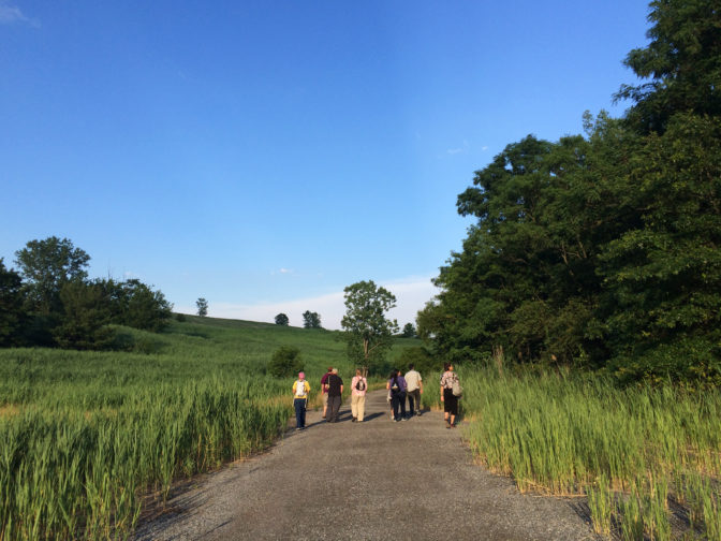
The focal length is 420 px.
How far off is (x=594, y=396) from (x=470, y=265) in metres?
25.2

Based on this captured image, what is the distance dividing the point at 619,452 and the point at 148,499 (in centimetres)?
750

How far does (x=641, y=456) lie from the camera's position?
632cm

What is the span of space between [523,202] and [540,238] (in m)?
7.52

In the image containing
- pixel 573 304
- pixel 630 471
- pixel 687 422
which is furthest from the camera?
pixel 573 304

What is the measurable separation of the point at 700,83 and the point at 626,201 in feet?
18.5

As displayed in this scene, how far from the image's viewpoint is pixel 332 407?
14.7 m

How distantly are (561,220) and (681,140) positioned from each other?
9.41 metres

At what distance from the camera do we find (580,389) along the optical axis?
44.7ft

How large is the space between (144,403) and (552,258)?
26428mm

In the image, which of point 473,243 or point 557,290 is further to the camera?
point 473,243

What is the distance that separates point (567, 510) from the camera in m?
5.46

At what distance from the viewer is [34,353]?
3862cm

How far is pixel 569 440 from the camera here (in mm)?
6688

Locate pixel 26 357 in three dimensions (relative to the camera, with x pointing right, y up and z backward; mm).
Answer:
(-29425, -7699, -36625)

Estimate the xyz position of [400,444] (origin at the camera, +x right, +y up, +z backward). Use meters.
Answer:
(0.97, -4.20, -10.02)

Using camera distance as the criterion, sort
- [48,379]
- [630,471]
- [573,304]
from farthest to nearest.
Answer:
[48,379] → [573,304] → [630,471]

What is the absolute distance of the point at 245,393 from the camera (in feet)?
38.9

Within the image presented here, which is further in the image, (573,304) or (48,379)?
(48,379)

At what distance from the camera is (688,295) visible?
11.7m

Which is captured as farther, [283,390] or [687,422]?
[283,390]

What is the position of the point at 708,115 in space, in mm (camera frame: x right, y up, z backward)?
(11613, 5171, -13875)

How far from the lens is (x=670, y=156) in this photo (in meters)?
12.5
